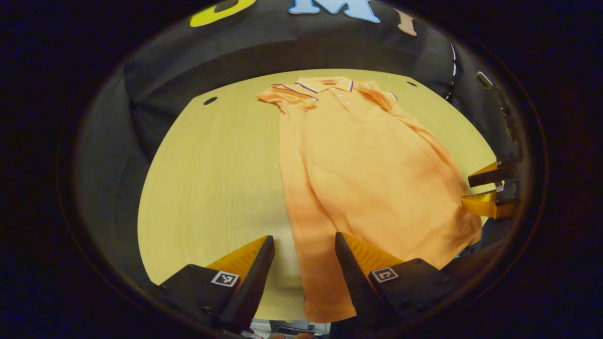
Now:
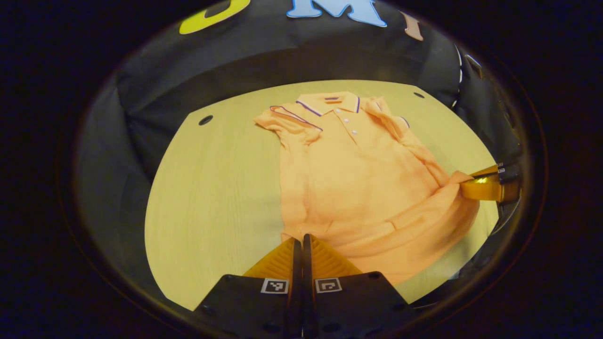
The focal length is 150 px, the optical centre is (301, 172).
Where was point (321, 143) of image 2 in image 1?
[317, 110]
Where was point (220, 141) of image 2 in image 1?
[224, 114]
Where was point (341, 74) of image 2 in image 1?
[337, 63]
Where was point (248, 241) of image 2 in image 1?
[245, 190]
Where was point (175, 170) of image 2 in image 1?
[178, 141]
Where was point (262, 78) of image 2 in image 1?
[264, 66]
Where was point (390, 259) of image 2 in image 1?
[392, 207]
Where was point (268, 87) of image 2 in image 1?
[269, 74]
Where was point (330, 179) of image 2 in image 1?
[325, 135]
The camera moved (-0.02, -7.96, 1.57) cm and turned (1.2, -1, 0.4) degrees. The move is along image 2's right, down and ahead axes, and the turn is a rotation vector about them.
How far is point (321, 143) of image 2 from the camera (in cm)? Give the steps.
Same point in image 1: (317, 110)
Lens distortion: too large to triangulate
Depth ≈ 28.2 cm
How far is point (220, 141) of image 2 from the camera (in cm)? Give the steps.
Same point in image 1: (224, 114)
Lens distortion: too large to triangulate
Depth ≈ 32.8 cm
